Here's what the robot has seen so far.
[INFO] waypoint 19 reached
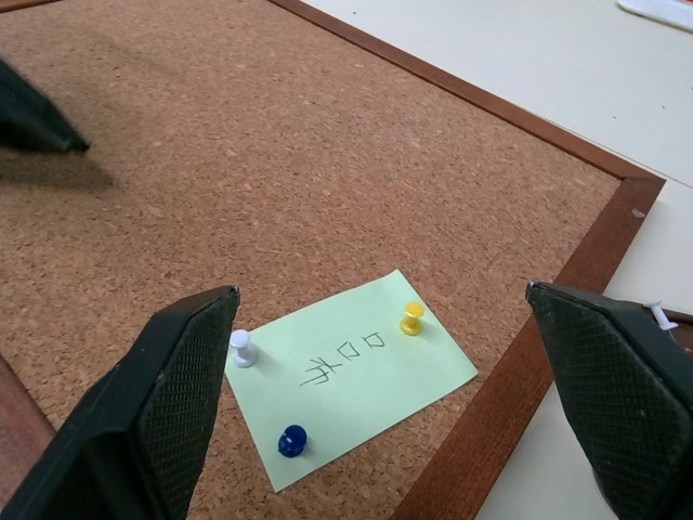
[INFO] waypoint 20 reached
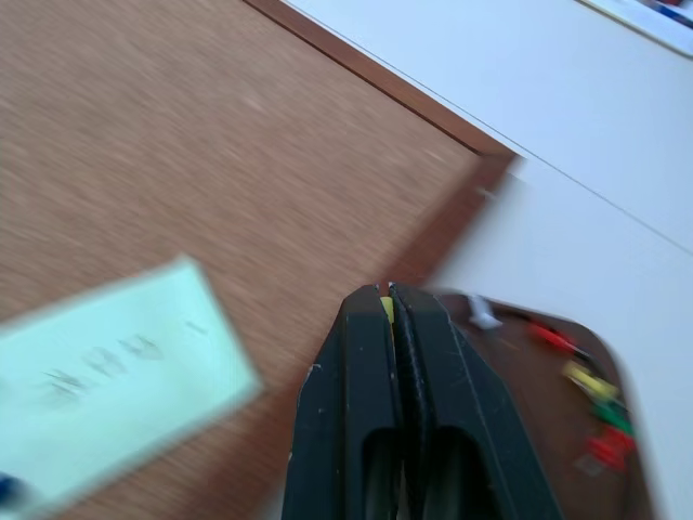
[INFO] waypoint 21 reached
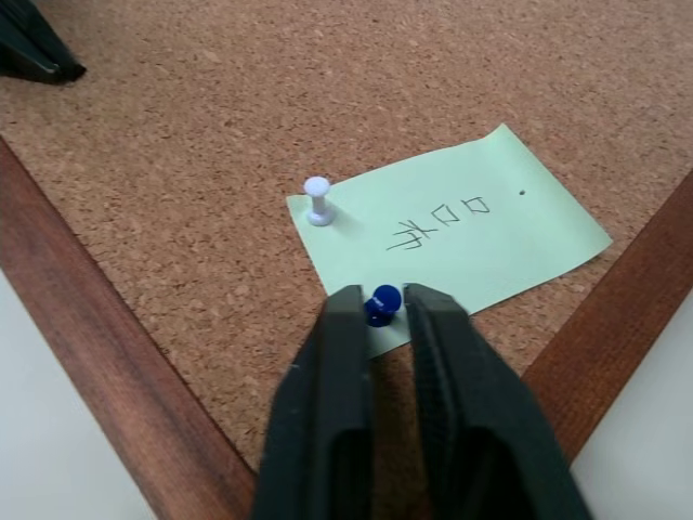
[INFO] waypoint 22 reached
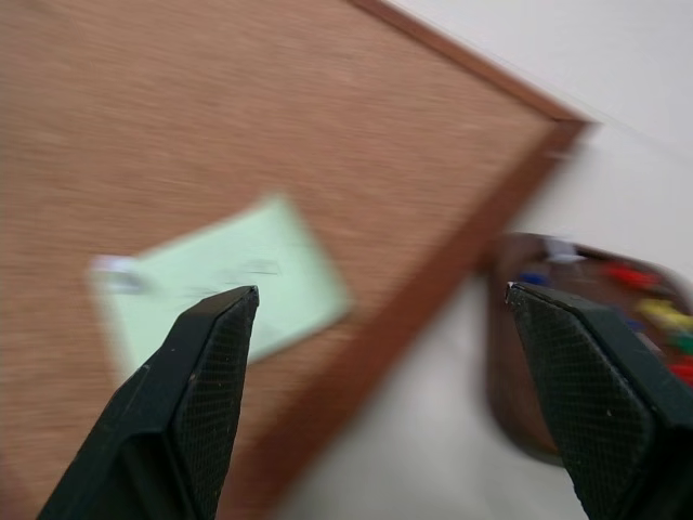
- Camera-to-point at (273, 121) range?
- 19.9 cm
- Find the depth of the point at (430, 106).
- 22.4 cm
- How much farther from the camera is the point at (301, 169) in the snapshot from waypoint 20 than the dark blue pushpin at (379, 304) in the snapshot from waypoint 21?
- 9.5 cm
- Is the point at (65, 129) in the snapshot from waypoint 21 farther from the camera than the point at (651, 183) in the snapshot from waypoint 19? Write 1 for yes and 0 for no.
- 0
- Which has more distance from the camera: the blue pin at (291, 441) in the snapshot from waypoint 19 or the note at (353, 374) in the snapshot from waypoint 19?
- the note
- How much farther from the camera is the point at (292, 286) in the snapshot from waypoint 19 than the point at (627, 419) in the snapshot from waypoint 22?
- 9.8 cm
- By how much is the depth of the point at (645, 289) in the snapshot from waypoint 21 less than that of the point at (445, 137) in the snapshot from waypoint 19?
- 12.4 cm
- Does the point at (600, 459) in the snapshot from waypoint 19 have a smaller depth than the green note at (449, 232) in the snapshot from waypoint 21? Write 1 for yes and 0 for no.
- 1
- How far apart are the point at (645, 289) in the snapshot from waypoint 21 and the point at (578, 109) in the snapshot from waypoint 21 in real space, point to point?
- 7.0 cm
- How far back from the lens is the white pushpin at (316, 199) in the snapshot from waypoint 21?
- 10.9 cm
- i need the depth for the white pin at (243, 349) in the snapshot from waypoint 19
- 13.8 cm
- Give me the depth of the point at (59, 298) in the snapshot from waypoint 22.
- 13.9 cm
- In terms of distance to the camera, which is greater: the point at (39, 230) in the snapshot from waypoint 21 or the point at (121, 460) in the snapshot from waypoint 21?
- the point at (39, 230) in the snapshot from waypoint 21
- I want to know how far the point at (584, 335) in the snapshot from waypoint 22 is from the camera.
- 7.4 cm
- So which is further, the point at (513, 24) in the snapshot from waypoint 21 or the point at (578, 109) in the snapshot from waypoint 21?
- the point at (513, 24) in the snapshot from waypoint 21
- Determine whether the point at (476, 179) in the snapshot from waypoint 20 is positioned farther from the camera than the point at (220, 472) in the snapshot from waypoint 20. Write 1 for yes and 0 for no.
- 1
